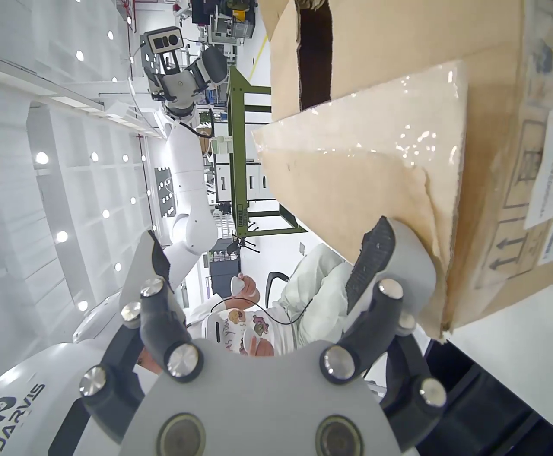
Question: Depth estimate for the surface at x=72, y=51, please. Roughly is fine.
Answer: approx. 3.7 m

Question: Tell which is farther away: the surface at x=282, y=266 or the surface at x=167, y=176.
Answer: the surface at x=167, y=176

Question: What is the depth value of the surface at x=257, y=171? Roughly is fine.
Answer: approx. 1.9 m

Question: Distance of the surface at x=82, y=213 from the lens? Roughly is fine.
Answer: approx. 4.4 m

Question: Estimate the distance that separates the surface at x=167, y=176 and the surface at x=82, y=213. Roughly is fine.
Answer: approx. 2.8 m

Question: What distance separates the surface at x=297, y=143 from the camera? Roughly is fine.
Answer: approx. 0.2 m

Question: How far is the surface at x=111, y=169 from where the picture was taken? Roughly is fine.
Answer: approx. 5.4 m

